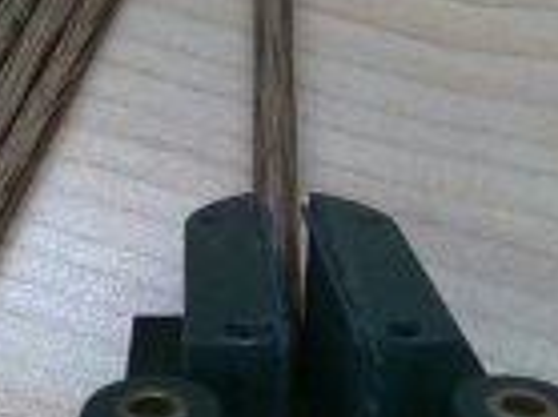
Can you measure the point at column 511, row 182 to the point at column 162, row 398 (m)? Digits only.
0.073
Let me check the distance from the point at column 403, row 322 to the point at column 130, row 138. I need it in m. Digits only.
0.062
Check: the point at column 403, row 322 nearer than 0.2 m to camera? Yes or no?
yes
